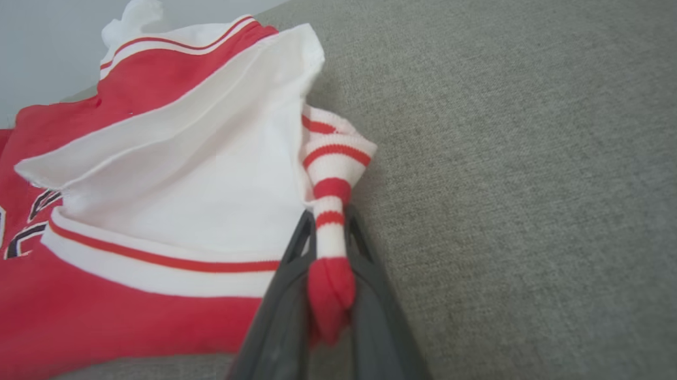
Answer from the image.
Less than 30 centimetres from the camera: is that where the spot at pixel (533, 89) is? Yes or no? yes
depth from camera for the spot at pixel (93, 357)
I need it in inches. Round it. The camera is 5 inches from the spot at pixel (93, 357).
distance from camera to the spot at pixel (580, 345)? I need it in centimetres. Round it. Roughly 8 centimetres.
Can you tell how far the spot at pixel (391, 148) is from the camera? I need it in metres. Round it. I'd say 0.13 metres.
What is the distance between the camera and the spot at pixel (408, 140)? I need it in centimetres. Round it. Somewhere near 13 centimetres.
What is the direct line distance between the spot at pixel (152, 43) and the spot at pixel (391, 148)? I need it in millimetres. Somewhere around 196 millimetres.
